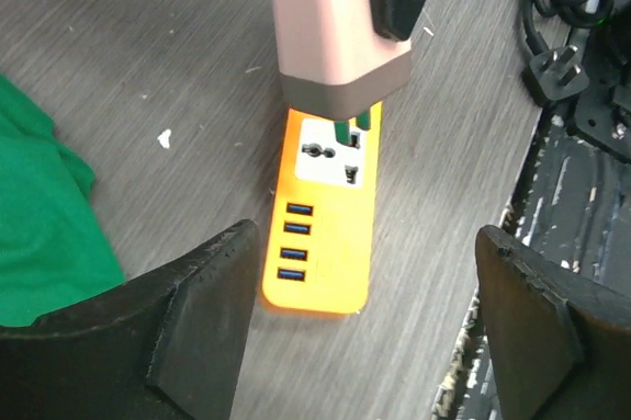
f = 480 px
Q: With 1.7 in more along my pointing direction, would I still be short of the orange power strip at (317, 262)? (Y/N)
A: N
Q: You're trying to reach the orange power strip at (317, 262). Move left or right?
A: left
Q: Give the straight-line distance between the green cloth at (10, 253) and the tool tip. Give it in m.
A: about 0.146 m
